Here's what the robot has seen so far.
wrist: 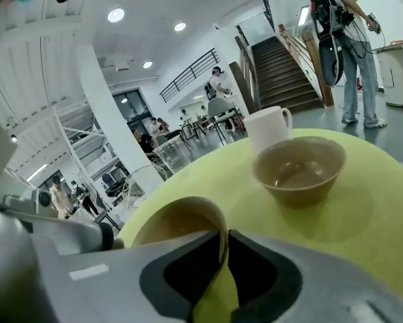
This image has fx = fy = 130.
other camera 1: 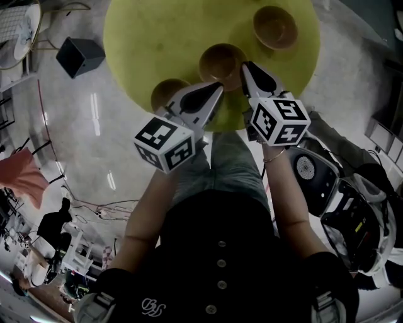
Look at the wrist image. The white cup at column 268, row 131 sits 20.8 cm from the camera.
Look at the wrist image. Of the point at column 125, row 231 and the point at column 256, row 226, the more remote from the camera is the point at column 125, row 231.
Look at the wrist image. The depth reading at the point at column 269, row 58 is 298.6 cm.
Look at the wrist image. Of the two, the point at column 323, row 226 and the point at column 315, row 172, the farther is the point at column 315, row 172.
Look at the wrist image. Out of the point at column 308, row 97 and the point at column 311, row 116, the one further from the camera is the point at column 308, row 97.
